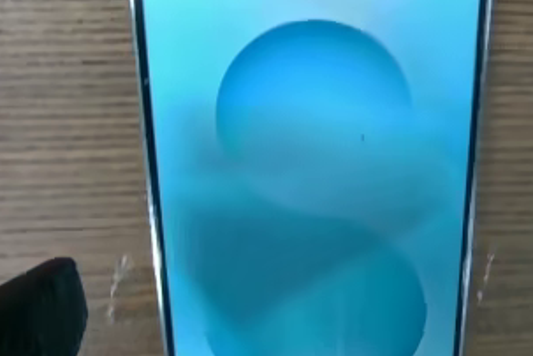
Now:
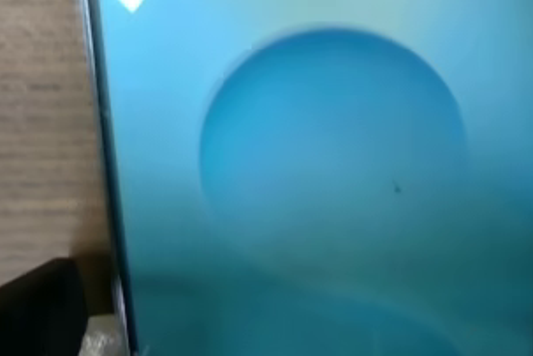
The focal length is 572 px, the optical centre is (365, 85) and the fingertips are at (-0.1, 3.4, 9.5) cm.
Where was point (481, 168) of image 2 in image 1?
[421, 124]
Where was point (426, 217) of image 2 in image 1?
[382, 159]
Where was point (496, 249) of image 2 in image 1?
[432, 185]
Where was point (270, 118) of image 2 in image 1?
[270, 85]
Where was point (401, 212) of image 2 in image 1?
[364, 155]
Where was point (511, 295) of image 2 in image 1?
[443, 219]
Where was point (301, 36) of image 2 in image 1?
[294, 25]
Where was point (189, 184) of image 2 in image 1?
[208, 132]
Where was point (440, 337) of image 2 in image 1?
[392, 249]
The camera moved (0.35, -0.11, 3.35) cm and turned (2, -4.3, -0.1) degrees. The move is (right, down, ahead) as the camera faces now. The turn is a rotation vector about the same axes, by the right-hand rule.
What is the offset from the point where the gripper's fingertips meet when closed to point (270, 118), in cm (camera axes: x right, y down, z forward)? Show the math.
In image 1: (270, 85)
Lens distortion: small
Without the rotation = (270, 85) rotated by (-2, 4.3, 0.1) degrees = (314, 105)
Disparity in x = 314 - 270 = 44 px
Pixels from centre = 314 - 365 = -51 px
Depth = (focal length * move right - pixels from centre * move ahead) / disparity = (572 * 0.35 - (-51) * 3.35) / 44 = (200.2 - (-170.85)) / 44 = 371.05 / 44 = 8.4 cm
Right of the camera = (x - centre x) * depth / focal length = (270 - 365) * 8.4 / 572 = -1.4 cm
Down from the camera = (y - centre y) * depth / focal length = (118 - 85) * 8.4 / 572 = 0.5 cm
Offset = (right, down, depth) - fingertips = (-1.4, 0.5, 8.4) - (-0.1, 3.4, 9.5) = (-1.3, -2.9, -1.1) cm
Would closing now pinch that exact spot? no
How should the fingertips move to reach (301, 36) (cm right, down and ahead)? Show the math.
In image 1: (294, 25)
Lens distortion: small
Without the rotation = (294, 25) rotated by (-2, 4.3, 0.1) degrees = (338, 45)
Disparity in x = 338 - 301 = 37 px
Pixels from centre = 338 - 365 = -27 px
Depth = (focal length * move right - pixels from centre * move ahead) / disparity = (572 * 0.35 - (-27) * 3.35) / 37 = (200.2 - (-90.45)) / 37 = 290.65 / 37 = 7.9 cm
Right of the camera = (x - centre x) * depth / focal length = (301 - 365) * 7.9 / 572 = -0.9 cm
Down from the camera = (y - centre y) * depth / focal length = (36 - 85) * 7.9 / 572 = -0.7 cm
Offset = (right, down, depth) - fingertips = (-0.9, -0.7, 7.9) - (-0.1, 3.4, 9.5) = (-0.8, -4.1, -1.6) cm
Would closing now pinch that exact spot? no
